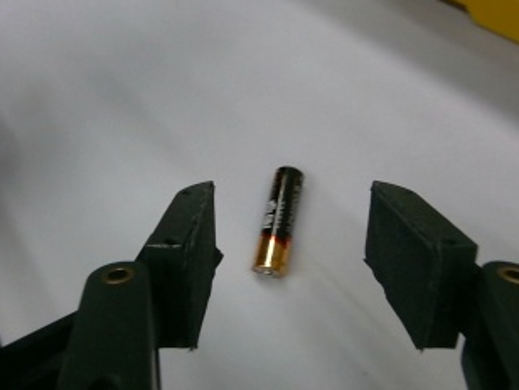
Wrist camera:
I'm about to grab the AA battery located at (x=280, y=230). How wide is it, in inches? Leave out the unit. 0.4
What distance separates the AA battery located at (x=280, y=230) from the camera, in inches? Leave out the unit. 6.1
What's the end-to-end length of the AA battery located at (x=280, y=230), in inches? Leave out the unit. 1.9
